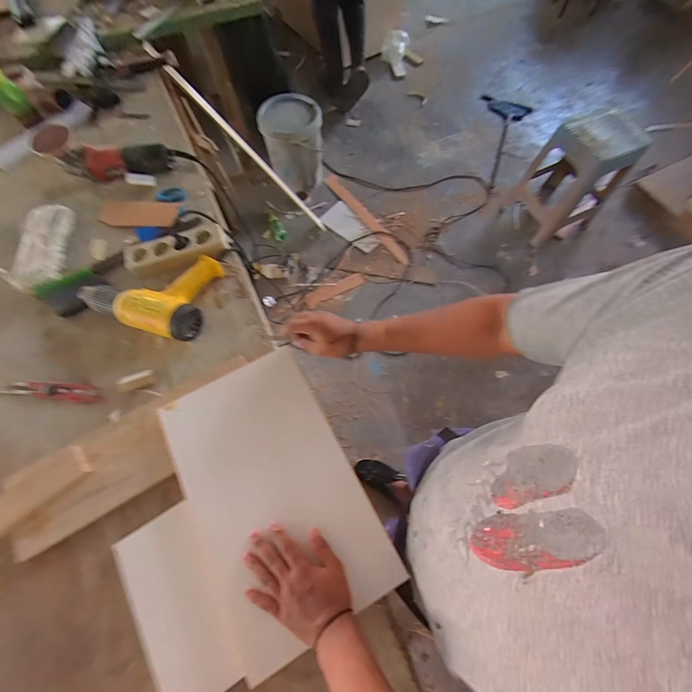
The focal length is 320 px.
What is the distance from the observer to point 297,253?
167.1 centimetres

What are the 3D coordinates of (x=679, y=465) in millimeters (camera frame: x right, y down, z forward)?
(171, 61, 163)

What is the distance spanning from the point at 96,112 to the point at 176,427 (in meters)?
0.96

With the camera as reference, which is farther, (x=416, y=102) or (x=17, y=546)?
(x=416, y=102)

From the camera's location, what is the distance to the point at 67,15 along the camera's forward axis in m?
1.02

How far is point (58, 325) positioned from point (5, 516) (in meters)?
0.35

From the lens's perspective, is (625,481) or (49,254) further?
(49,254)

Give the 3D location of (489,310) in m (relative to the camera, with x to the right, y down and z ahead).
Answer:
(0.193, -0.048, 0.426)

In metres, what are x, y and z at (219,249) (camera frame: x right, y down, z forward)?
(-0.271, -0.207, 0.679)

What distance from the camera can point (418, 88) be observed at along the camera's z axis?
6.983 ft

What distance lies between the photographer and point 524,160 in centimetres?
190.7

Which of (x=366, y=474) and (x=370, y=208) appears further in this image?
(x=370, y=208)

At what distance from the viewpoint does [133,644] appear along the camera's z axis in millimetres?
460

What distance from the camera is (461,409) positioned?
4.648 ft

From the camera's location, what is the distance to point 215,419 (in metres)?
0.55

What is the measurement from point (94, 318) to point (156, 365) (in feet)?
0.60

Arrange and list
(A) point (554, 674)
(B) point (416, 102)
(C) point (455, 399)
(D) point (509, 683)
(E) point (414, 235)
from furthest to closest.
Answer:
(B) point (416, 102) → (E) point (414, 235) → (C) point (455, 399) → (D) point (509, 683) → (A) point (554, 674)

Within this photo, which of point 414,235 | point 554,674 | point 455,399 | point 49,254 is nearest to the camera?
point 554,674

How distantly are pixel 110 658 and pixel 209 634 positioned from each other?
6.27 inches

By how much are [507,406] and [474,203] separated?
115.4 centimetres

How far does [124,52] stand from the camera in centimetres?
98.7

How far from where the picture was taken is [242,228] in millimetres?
1675

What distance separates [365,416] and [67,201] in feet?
3.79
